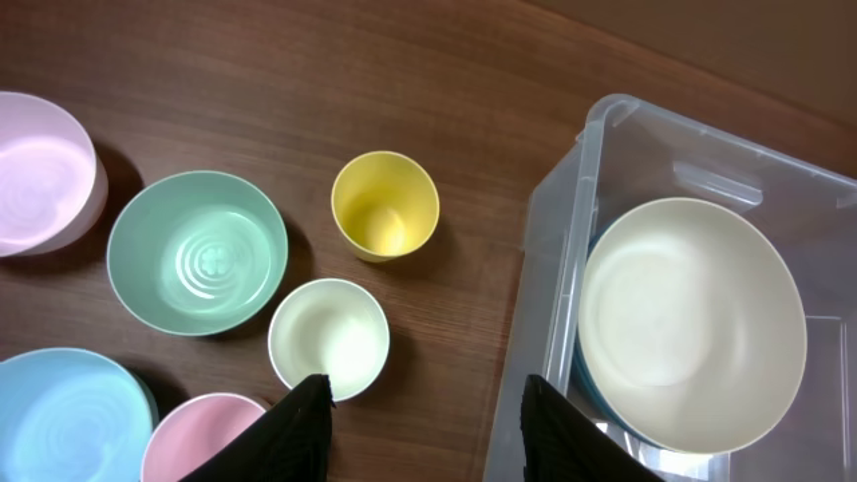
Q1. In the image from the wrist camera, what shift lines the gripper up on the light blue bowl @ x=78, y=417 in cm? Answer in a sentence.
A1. Move the gripper 25.3 centimetres left and 17.7 centimetres down.

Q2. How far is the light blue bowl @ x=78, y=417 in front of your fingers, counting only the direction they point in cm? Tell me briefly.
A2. Roughly 15.1 centimetres ahead of the tips.

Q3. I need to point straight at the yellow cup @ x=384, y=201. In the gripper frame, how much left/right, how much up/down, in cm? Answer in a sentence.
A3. Aligning the claw with the yellow cup @ x=384, y=201 in gripper coordinates takes 4.0 centimetres left and 6.4 centimetres down.

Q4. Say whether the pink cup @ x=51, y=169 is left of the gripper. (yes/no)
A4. yes

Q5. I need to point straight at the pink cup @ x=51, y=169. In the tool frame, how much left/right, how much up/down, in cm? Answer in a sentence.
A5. To line the gripper up with the pink cup @ x=51, y=169 in its own frame, it should move 30.3 centimetres left and 2.7 centimetres down.

